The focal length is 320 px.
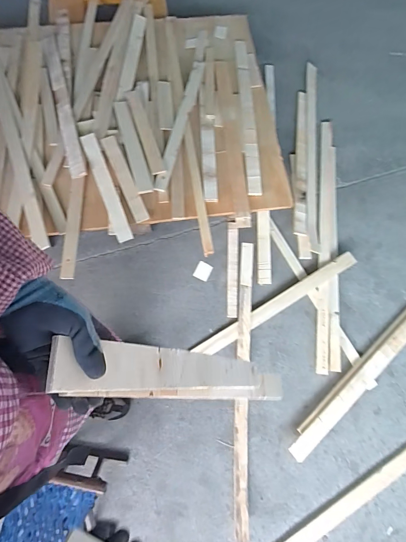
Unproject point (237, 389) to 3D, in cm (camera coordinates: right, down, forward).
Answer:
(6.9, 23.5, 62.7)

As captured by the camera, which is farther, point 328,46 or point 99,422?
point 328,46

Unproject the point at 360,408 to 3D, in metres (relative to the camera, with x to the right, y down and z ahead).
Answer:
(0.548, 0.478, 1.103)

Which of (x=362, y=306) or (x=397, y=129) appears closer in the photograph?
(x=362, y=306)

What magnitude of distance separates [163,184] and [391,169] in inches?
40.69

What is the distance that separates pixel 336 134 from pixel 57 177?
1209mm

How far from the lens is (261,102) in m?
1.30

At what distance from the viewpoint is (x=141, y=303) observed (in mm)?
1195

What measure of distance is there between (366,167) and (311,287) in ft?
2.13

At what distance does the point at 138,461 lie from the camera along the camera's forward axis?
105.3 centimetres

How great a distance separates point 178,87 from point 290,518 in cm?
156.5

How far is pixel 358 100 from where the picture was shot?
4.927ft

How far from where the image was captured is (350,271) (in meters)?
1.26

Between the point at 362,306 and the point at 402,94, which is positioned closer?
the point at 362,306

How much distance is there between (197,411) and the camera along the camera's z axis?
1.09m

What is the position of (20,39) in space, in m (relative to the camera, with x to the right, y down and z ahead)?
(-0.708, -0.894, 1.225)

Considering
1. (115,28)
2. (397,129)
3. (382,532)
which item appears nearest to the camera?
(382,532)

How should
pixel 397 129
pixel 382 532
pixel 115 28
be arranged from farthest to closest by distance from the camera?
pixel 397 129 > pixel 115 28 > pixel 382 532

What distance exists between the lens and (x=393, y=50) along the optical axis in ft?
5.49

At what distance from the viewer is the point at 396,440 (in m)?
1.08

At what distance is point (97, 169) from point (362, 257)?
1.07 meters

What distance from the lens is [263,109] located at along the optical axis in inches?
50.74

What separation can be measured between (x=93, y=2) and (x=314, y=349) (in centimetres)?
175.5
